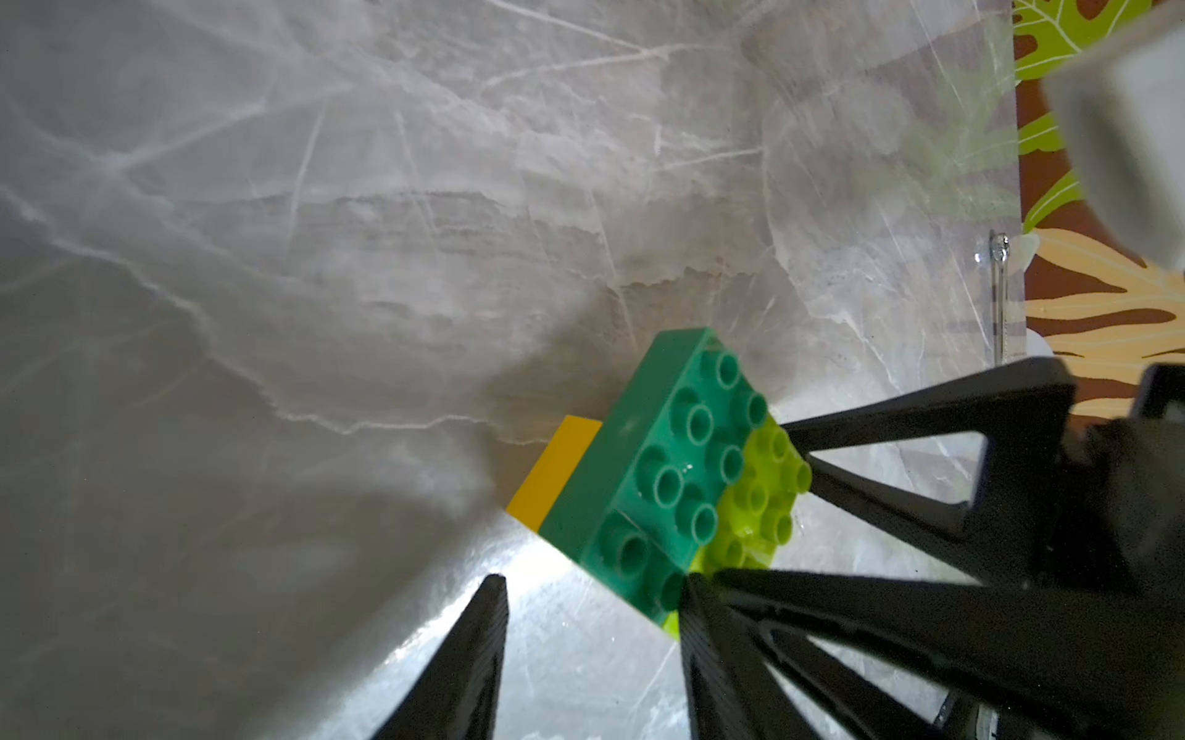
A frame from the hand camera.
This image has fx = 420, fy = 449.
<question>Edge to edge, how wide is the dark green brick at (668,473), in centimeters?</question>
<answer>Best guess: 3.6 cm.</answer>
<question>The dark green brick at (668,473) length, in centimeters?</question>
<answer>That's around 6.3 cm.</answer>
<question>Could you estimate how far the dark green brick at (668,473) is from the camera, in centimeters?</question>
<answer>9.8 cm from the camera.</answer>
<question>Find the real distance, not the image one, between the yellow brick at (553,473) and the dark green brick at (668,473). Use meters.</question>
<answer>They're about 0.033 m apart.</answer>
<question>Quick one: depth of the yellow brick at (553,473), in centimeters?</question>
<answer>The camera is 11.4 cm from the yellow brick at (553,473).</answer>
